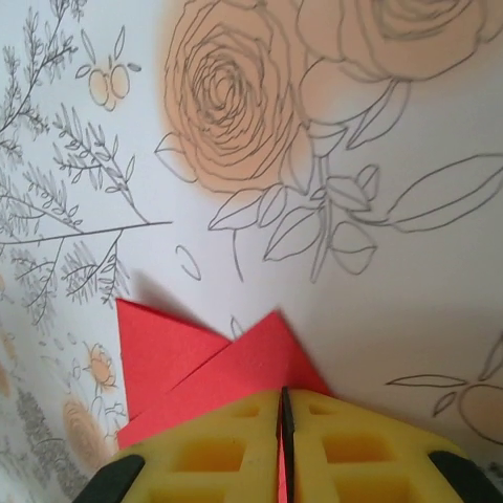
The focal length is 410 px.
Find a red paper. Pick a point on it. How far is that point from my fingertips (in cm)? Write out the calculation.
Where the fingertips would meet: pixel (285, 407), depth ≈ 9.3 cm
Red paper: pixel (163, 348), depth ≈ 12.0 cm
Forward = object depth - fingertip depth = 12.0 - 9.3 = 2.7 cm
Right of the fingertips ≈ -3.5 cm
Down from the fingertips ≈ -0.7 cm
Distance = sqrt(forward^2 + right^2 + down^2) = sqrt(2.7^2 + (-3.5)^2 + (-0.7)^2) = 4.5 cm
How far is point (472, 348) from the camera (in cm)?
6.6
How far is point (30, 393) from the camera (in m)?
0.216
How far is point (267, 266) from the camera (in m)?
0.089
